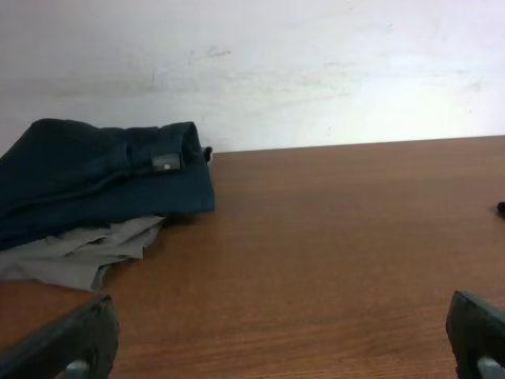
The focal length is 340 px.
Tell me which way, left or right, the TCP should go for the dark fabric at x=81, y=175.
left

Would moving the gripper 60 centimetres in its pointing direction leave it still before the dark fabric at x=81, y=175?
no

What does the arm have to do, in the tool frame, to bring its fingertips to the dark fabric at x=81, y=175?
left: 22.1 centimetres, down: 7.5 centimetres and forward: 26.6 centimetres

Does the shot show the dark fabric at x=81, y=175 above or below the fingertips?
above

